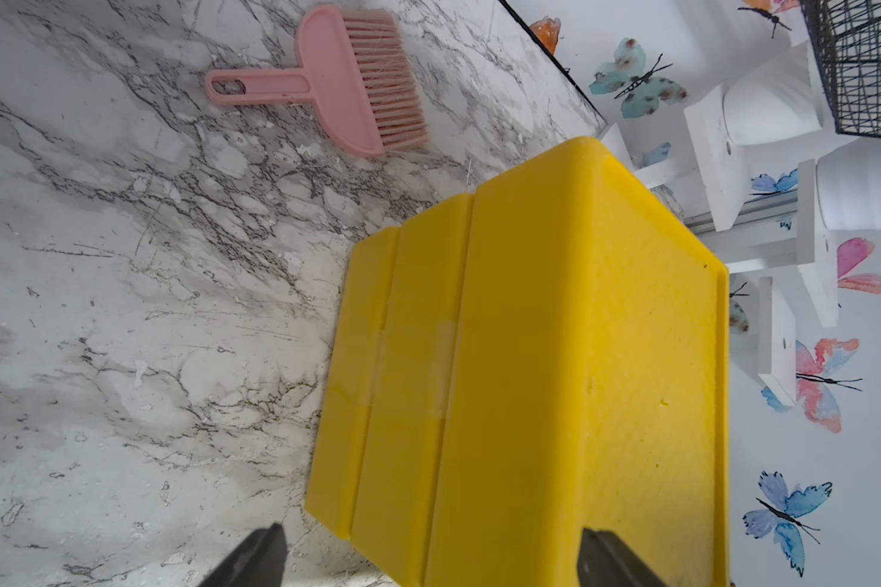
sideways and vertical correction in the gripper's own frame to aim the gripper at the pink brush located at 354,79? Left: 6.5cm, up: 10.4cm
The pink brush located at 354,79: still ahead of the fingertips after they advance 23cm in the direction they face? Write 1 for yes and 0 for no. 1
